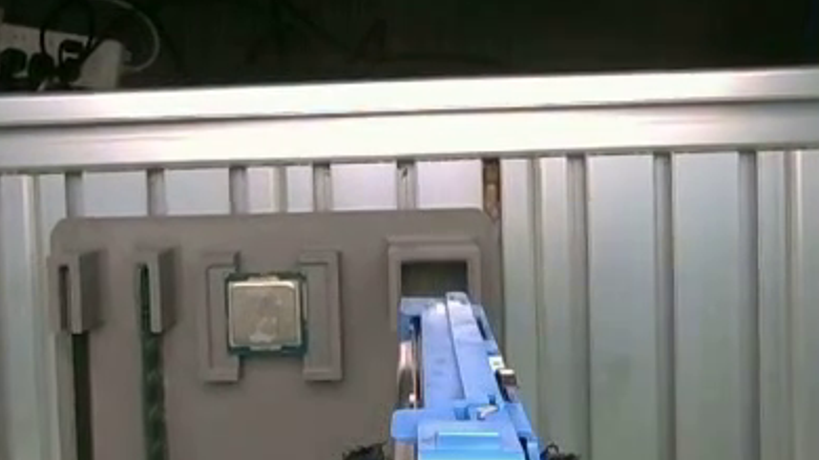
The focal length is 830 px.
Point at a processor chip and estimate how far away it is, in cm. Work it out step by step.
Pixel: (265, 318)
Opposite edges: (227, 312), (303, 312)
Span in pixels = 303 - 227 = 76 px
True span: about 3.4 cm
Distance = focal length * true span / span in pixels = 830 * 3.4 / 76 = 37.1 cm
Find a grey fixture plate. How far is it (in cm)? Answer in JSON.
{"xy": [246, 458], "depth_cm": 38.9}
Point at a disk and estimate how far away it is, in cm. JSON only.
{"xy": [465, 389], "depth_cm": 16.0}
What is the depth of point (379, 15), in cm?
120.9
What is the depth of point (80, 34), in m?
1.228
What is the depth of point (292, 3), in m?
1.212
